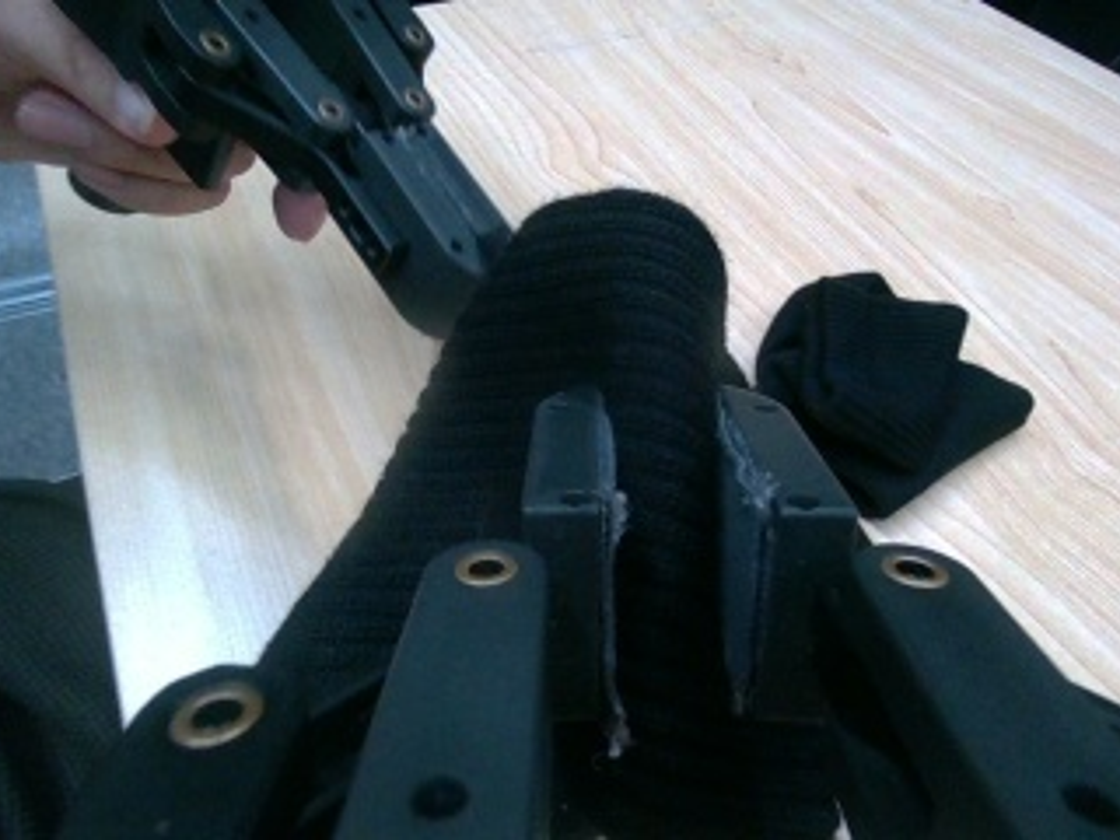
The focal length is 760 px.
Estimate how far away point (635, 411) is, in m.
0.096
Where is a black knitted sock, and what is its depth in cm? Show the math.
Position in the image: (904, 411)
Edges: (810, 285), (953, 466)
Apparent size = √((953 - 810)² + (466 - 285)²) = 231 px
Physical size ≈ 8.1 cm
Depth = focal length · physical size / apparent size = 760 · 8.1 / 231 = 26.6 cm
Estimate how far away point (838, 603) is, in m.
0.070
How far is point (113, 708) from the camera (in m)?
0.228
